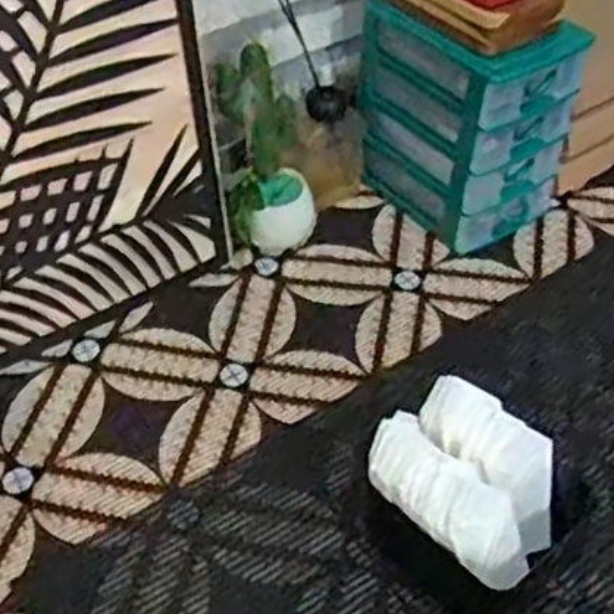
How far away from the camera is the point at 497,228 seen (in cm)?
94.7

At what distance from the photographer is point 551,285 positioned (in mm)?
923

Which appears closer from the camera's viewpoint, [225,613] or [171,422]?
[225,613]

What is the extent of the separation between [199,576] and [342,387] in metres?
0.22

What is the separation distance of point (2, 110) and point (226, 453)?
0.34 m

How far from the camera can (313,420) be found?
31.17 inches

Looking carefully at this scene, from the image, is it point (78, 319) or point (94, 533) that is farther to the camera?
point (78, 319)

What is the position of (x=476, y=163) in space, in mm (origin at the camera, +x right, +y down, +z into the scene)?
(160, -137, 880)

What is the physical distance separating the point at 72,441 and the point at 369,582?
283 mm

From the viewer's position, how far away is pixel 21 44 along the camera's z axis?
700mm

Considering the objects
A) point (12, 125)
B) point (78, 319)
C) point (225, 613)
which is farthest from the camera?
point (78, 319)

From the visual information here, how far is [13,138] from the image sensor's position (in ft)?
2.41

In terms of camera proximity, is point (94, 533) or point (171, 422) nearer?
point (94, 533)

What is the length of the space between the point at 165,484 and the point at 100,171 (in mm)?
283

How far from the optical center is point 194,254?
90.6 centimetres

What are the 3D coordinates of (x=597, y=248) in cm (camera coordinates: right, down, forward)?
(29.4, -6.0, 95.3)

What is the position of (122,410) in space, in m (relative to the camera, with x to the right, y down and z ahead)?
(-0.167, 0.094, 0.803)

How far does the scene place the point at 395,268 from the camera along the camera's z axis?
939 millimetres

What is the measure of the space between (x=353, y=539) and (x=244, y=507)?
9.2 cm

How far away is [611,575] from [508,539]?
113 mm

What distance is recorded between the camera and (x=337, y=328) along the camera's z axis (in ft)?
2.88

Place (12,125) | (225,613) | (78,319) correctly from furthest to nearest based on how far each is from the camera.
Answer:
1. (78,319)
2. (12,125)
3. (225,613)

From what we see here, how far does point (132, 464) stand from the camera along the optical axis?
0.76 m
